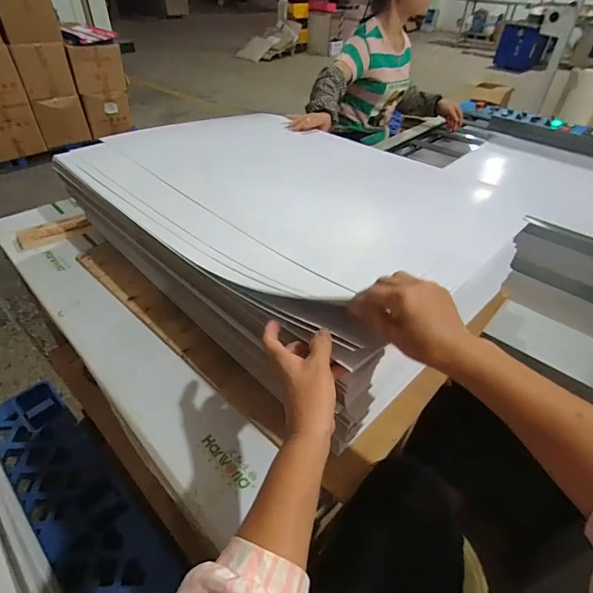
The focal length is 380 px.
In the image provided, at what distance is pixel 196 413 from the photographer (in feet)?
1.929

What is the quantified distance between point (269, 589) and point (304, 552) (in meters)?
0.046

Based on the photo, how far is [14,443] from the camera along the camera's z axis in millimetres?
1263

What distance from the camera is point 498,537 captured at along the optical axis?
103.9 cm

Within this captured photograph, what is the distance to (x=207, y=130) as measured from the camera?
984 millimetres

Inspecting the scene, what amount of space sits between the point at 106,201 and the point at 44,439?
92.6cm

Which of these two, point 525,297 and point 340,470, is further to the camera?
point 525,297

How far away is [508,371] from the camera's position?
1.070 ft

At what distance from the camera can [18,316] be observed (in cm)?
184.7

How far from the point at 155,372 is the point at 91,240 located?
0.463 metres

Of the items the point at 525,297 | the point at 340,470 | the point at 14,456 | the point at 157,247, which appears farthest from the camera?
the point at 14,456

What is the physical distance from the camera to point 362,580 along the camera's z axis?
0.432 m

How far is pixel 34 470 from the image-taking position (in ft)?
3.827

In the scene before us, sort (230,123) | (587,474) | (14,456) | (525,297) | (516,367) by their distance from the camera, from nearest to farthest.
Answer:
1. (587,474)
2. (516,367)
3. (525,297)
4. (230,123)
5. (14,456)

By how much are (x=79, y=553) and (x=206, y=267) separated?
3.214 ft

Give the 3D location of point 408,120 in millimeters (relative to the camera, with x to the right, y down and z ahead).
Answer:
(478, -755, 1629)

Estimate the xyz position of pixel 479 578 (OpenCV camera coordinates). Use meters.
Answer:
(0.360, 0.556, 0.750)

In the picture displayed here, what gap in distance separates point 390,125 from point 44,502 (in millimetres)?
1833

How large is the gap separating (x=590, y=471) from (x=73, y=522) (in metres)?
1.287

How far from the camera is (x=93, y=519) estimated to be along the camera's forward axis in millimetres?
1110

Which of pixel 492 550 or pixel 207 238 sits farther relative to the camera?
pixel 492 550

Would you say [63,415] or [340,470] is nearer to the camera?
[340,470]

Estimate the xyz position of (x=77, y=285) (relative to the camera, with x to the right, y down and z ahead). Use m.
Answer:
(-0.457, -0.023, 0.795)
